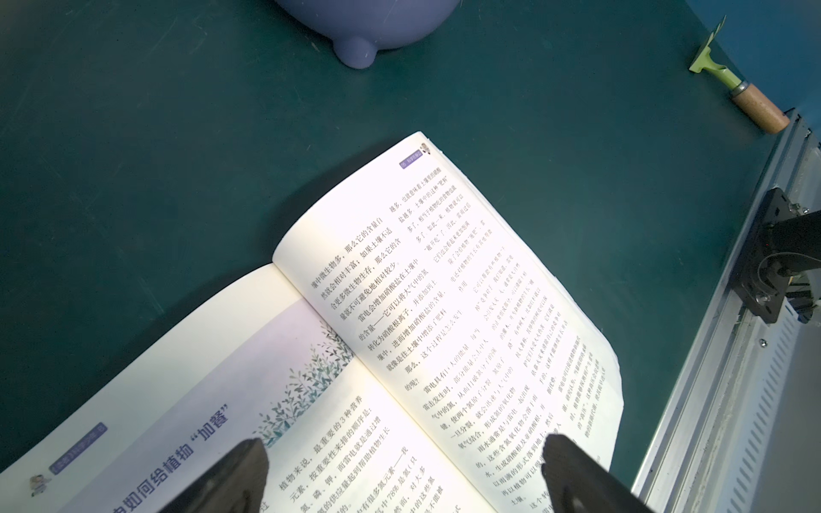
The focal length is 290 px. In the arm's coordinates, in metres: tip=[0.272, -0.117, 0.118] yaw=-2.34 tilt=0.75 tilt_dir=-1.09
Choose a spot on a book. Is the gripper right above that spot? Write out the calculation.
Book: at (403, 353)
Going straight down, the gripper lands at: (368, 388)
Error right in the picture: about 0.019 m
Error up in the picture: about 0.019 m
Picture right, in the arm's axes = (cos(yaw), sin(yaw)) = (cos(-2.34), sin(-2.34)) = (-0.696, -0.718)
Picture up, in the arm's axes = (-sin(yaw), cos(yaw)) = (0.718, -0.696)
Move = error right * picture right + error up * picture up = 0.019 * (-0.696, -0.718) + 0.019 * (0.718, -0.696) = (0.000, -0.027) m
New position = tip + move = (0.272, -0.117) + (0.000, -0.027) = (0.272, -0.144) m
Length of the move = sqrt(0.000^2 + (-0.027)^2) = 0.027 m
Lined up (within 0.02 m)? 0.027 >= 0.02, so no
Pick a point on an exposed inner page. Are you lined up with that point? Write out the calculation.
Exposed inner page: at (406, 260)
Going straight down, the gripper lands at: (368, 388)
Error right in the picture: about 0.020 m
Error up in the picture: about 0.070 m
Picture right, in the arm's axes = (cos(yaw), sin(yaw)) = (cos(-2.34), sin(-2.34)) = (-0.696, -0.718)
Picture up, in the arm's axes = (-sin(yaw), cos(yaw)) = (0.718, -0.696)
Move = error right * picture right + error up * picture up = 0.020 * (-0.696, -0.718) + 0.070 * (0.718, -0.696) = (0.036, -0.063) m
New position = tip + move = (0.272, -0.117) + (0.036, -0.063) = (0.308, -0.180) m
Length of the move = sqrt(0.036^2 + (-0.063)^2) = 0.073 m
Lined up (within 0.02 m)? 0.073 >= 0.02, so no
